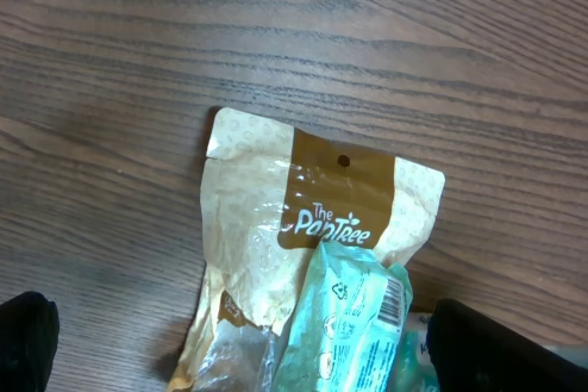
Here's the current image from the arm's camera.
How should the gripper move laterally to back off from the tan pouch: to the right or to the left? left
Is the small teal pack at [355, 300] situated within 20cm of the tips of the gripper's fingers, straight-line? yes
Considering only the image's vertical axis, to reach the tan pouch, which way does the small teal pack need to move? up
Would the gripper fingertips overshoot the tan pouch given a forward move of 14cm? yes
